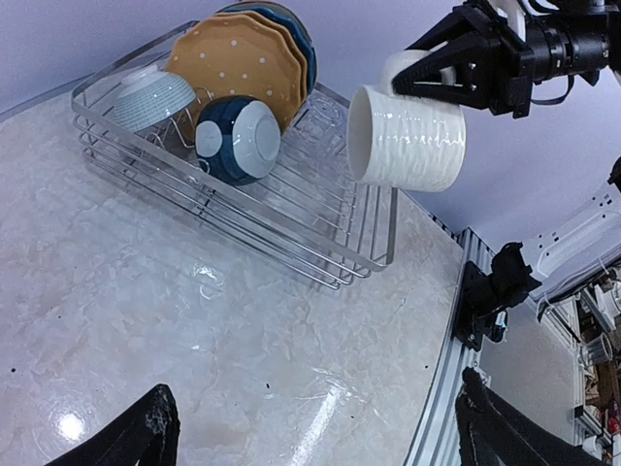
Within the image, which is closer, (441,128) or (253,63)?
(441,128)

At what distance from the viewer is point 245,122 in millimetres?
354

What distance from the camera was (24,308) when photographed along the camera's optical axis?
247 mm

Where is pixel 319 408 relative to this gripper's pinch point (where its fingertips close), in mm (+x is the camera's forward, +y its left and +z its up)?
(257, -8, -145)

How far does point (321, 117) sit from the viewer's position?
0.678m

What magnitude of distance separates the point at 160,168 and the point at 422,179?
329 millimetres

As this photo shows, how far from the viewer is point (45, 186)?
320 millimetres

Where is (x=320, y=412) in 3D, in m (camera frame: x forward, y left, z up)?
(0.348, -0.010, -0.199)

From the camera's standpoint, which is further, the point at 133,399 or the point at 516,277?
the point at 516,277

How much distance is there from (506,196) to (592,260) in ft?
0.912

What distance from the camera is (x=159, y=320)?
0.319m

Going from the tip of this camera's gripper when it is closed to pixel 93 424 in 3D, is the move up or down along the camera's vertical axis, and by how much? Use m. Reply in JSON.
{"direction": "down", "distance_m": 0.120}

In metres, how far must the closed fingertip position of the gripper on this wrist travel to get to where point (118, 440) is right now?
0.057

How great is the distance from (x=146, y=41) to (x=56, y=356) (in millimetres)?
554

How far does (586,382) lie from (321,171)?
3.112ft

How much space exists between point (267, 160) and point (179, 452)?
12.77 inches

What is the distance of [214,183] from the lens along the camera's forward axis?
0.312 meters

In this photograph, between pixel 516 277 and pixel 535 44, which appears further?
pixel 516 277

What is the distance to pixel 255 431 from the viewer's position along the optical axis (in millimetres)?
303

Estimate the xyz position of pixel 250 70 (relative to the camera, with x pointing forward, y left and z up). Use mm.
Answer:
(411, 80, 213)

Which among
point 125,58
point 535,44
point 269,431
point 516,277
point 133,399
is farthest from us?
point 516,277

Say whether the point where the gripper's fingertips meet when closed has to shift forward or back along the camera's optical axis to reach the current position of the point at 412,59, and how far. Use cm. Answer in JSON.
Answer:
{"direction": "forward", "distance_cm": 14.0}

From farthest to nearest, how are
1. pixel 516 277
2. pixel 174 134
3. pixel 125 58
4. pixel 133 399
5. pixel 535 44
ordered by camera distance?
pixel 516 277
pixel 174 134
pixel 125 58
pixel 133 399
pixel 535 44

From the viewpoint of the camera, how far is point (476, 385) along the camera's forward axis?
8.3 centimetres

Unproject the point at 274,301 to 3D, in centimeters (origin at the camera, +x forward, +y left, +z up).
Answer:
(40.0, 4.4, -8.0)

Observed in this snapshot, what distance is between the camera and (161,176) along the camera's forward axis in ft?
1.362

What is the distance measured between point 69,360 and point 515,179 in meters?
0.799
